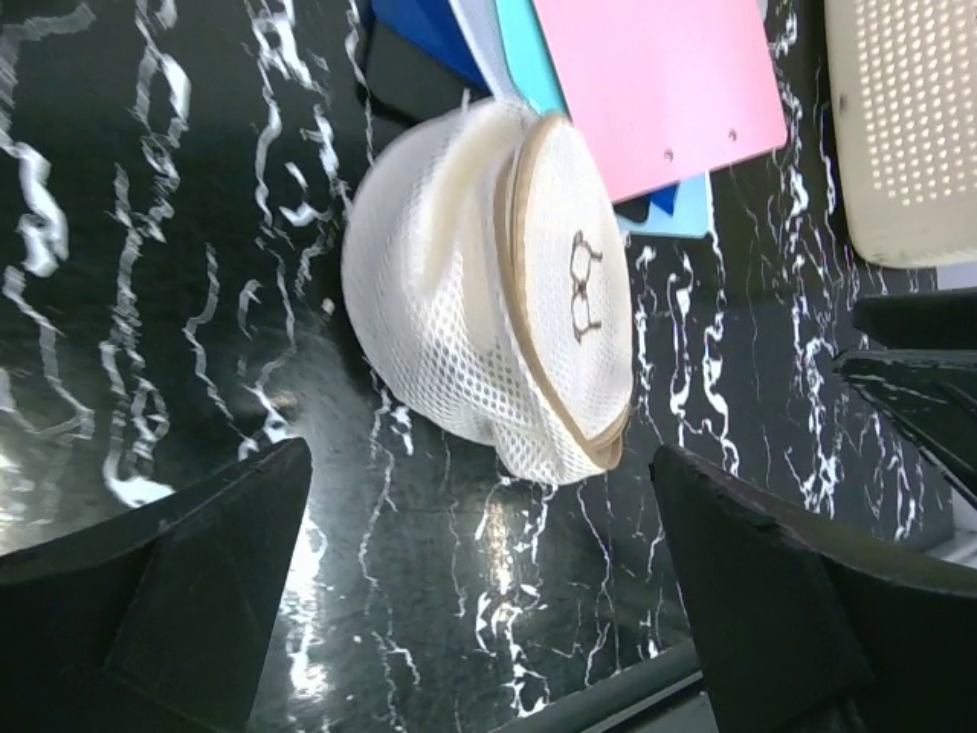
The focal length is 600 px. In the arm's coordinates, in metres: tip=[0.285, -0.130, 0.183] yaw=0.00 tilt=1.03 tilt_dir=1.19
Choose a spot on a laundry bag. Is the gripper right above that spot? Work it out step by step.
Laundry bag: pixel (486, 290)
Where the gripper would land: (301, 424)
Gap right in the picture ≈ 0.046 m
Gap up in the picture ≈ 0.057 m
Picture right, in the arm's axes = (cos(yaw), sin(yaw)) = (cos(0.00), sin(0.00)) = (1.000, 0.000)
Picture up, in the arm's axes = (-sin(yaw), cos(yaw)) = (0.000, 1.000)
Move = gap right × picture right + gap up × picture up = 0.046 × (1.000, 0.000) + 0.057 × (0.000, 1.000) = (0.046, 0.057) m
New position = tip + move = (0.285, -0.130) + (0.046, 0.057) = (0.331, -0.073) m
Distance to move = √(0.046² + 0.057²) = 0.073 m
Lined up (within 0.02 m)? 0.073 ≥ 0.02, so no
